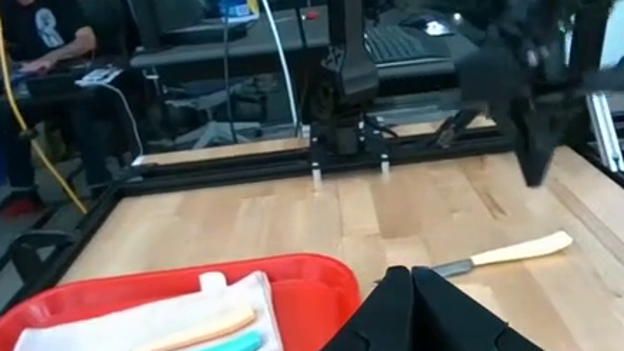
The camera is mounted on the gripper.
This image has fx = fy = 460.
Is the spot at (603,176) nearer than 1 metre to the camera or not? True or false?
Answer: true
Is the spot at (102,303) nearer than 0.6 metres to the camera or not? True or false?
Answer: true
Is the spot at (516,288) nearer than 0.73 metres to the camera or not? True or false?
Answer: true
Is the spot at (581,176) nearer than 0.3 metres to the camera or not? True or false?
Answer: false
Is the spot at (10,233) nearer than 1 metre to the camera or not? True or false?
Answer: false
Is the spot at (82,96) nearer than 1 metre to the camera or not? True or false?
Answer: false
